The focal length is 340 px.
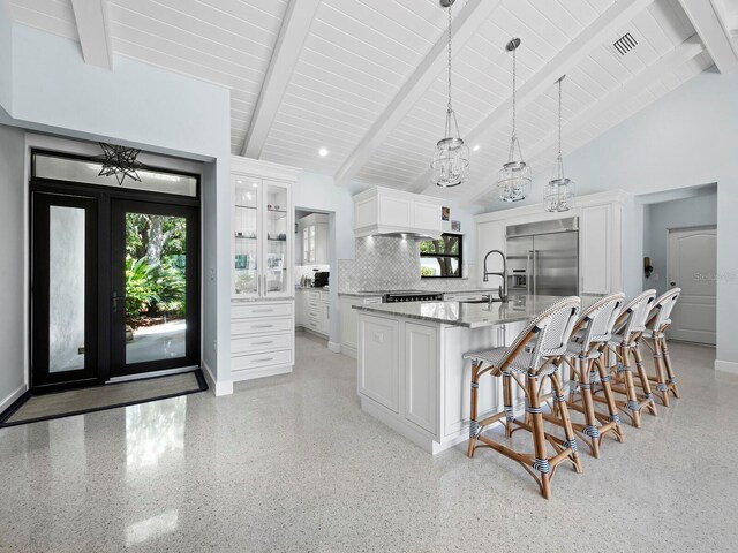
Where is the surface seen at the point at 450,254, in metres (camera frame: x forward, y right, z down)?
(6.70, 1.62, -0.45)

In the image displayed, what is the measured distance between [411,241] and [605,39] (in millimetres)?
3526

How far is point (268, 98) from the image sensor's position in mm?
3363

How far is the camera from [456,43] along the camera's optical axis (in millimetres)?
3125

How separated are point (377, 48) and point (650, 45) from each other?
3.42 meters

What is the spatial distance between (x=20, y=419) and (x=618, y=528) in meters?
4.08

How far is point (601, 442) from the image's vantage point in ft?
7.74

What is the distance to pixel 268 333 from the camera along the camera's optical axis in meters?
3.85

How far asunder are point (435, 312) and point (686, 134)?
494 centimetres

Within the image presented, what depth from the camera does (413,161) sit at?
5.09 meters

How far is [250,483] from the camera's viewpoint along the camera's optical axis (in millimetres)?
1905

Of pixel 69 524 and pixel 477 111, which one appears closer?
pixel 69 524

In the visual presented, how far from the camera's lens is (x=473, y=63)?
11.8 ft

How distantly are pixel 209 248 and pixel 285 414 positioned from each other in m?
1.95

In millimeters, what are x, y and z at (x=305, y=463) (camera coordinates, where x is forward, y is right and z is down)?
(2098, -399, 1168)

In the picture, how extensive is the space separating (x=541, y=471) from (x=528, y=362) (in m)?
0.57

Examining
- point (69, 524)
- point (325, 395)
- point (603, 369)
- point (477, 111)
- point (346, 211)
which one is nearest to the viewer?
point (69, 524)

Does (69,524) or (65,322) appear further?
(65,322)

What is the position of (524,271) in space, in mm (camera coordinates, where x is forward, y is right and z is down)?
(5996, 2764, -92)

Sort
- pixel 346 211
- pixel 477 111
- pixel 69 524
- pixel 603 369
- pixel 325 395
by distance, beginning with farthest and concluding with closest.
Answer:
pixel 346 211 > pixel 477 111 > pixel 325 395 > pixel 603 369 > pixel 69 524

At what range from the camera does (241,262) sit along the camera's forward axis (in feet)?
12.5

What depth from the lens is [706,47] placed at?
3951mm

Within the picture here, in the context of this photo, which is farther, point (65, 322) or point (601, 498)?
point (65, 322)
